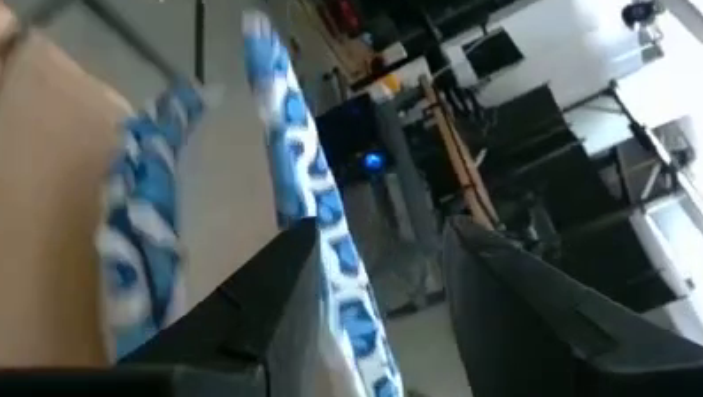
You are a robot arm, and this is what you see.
Prompt: depth from camera for pixel column 633, row 29
Roughly is fine.
Response: 4.3 m.

Prompt: How far back from the lens is pixel column 204, row 55? Roughly is fine.
Response: 2.7 m.

Prompt: What's the depth to pixel column 245, row 108? Roughly is fine.
Response: 2.9 m.

Prompt: Which one is more in the foreground, pixel column 245, row 128 or pixel column 641, row 162?
Response: Pixel column 245, row 128.

Prompt: How far is pixel column 370, row 52 from pixel column 245, row 108? Roughly is fine.
Response: 2.3 m.

Prompt: How far into the scene is pixel column 370, row 52, counting from the camera? Roughly is fine.
Response: 4.9 m.

